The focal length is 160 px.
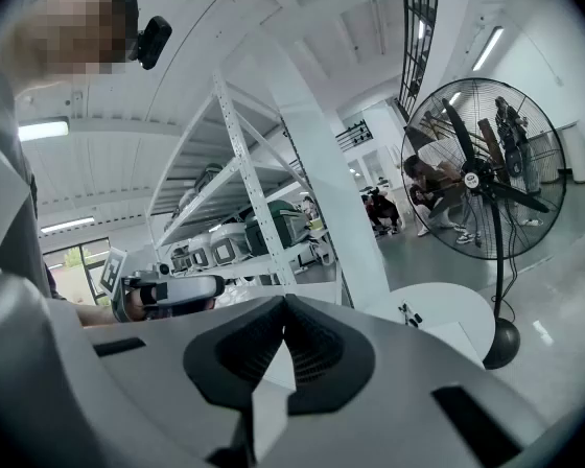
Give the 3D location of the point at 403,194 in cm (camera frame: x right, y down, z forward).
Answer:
(195.4, -65.0, 238.3)

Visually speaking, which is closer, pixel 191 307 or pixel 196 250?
pixel 191 307

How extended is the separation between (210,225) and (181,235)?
34.8cm

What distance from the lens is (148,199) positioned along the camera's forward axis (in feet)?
6.984

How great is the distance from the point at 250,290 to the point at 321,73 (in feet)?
18.061

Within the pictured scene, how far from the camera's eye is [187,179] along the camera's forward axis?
1198 millimetres

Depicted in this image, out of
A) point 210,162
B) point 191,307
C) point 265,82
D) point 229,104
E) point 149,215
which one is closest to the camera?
point 191,307

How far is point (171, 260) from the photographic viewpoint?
158.1 cm

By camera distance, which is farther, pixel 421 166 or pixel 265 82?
pixel 265 82

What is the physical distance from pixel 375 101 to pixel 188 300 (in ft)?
20.829

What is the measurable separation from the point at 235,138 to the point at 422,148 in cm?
84.7

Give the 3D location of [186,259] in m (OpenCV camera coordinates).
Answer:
(-0.992, 0.257, 1.314)

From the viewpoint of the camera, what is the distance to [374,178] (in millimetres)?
4588

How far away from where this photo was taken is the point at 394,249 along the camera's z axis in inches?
82.56

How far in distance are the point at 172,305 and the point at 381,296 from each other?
1006mm

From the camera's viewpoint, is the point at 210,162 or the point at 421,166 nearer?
the point at 421,166

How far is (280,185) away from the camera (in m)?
1.135

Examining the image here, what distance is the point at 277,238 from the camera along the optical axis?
0.565m

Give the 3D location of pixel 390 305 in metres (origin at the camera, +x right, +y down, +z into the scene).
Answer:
(0.417, 0.314, 0.596)

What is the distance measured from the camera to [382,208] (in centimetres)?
291.6

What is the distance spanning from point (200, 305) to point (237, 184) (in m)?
0.782

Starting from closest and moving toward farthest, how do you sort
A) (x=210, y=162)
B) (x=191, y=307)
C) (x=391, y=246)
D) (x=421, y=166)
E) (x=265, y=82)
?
1. (x=191, y=307)
2. (x=421, y=166)
3. (x=265, y=82)
4. (x=210, y=162)
5. (x=391, y=246)

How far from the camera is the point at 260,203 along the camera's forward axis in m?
0.549
